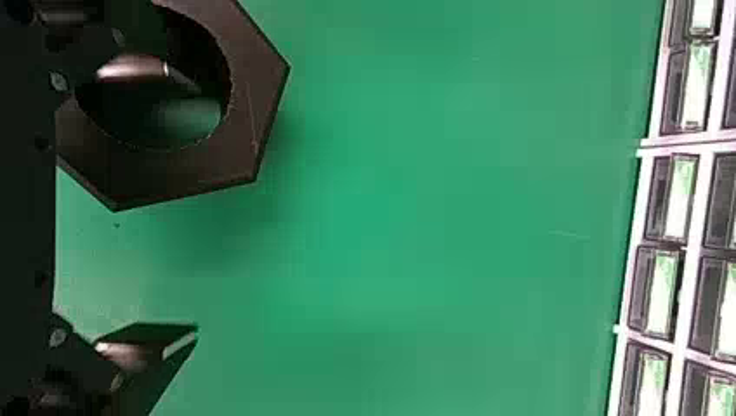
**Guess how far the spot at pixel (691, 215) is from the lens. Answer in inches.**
11.5 inches.

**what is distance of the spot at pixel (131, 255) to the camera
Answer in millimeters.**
238 millimeters.

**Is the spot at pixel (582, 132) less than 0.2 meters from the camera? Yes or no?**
No.

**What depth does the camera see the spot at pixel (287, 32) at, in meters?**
0.256 meters.

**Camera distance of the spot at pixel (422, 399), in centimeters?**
29.3 centimeters.

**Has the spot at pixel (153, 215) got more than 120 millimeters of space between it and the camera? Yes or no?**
Yes.

